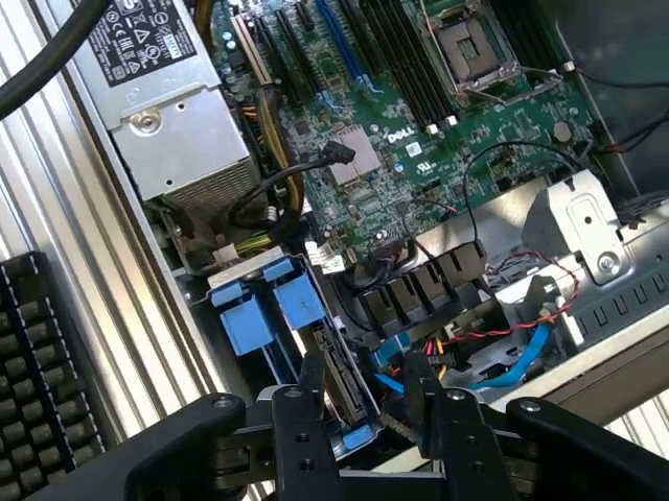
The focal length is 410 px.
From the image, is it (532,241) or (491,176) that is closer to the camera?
(532,241)

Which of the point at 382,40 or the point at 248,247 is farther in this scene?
the point at 382,40

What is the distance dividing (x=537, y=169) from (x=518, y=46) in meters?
0.124

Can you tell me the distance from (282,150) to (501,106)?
0.789 feet

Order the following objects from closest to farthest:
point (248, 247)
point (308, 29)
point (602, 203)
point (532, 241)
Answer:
point (248, 247) < point (602, 203) < point (532, 241) < point (308, 29)

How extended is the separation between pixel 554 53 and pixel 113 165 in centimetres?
41.7

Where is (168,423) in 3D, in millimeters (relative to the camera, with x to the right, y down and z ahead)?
(-37, 38, 92)

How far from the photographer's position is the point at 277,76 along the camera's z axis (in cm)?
37.9

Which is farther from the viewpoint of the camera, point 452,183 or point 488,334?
point 452,183

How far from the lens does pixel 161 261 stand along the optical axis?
8.53 inches

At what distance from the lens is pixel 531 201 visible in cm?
40.8

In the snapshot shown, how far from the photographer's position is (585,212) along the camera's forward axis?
1.046 feet

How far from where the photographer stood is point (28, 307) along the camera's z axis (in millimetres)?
334

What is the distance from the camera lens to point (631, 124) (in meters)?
0.381

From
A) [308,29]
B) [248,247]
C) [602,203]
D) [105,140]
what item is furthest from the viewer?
[308,29]

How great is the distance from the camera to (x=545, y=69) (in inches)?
15.87

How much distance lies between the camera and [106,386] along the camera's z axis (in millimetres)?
370

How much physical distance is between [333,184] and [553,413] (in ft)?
1.011

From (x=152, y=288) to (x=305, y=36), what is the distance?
27.9 centimetres

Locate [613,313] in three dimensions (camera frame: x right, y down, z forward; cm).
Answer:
(21.5, 4.5, 31.4)

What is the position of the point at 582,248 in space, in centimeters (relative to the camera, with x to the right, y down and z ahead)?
(19.3, -0.5, 31.7)

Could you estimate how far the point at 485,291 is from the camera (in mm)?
308

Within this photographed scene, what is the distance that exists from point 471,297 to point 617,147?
0.738 feet
